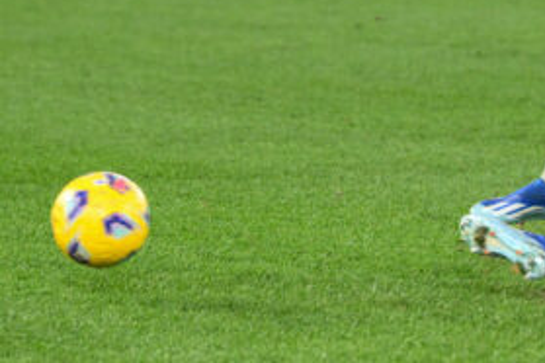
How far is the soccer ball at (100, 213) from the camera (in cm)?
910.9
